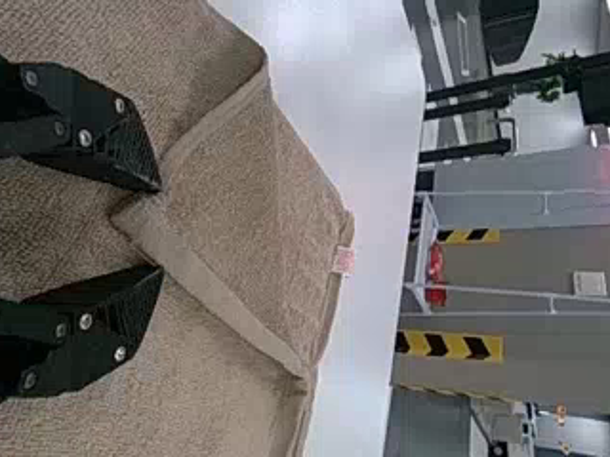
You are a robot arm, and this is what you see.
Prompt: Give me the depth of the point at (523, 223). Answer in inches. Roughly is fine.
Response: 87 in.

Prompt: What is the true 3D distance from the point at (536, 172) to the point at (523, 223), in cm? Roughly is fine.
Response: 33 cm.

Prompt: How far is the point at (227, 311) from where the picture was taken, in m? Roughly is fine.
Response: 0.23 m.

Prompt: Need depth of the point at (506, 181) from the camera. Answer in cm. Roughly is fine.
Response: 238 cm.

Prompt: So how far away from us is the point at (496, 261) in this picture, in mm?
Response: 2140 mm.

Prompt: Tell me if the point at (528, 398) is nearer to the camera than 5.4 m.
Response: Yep.

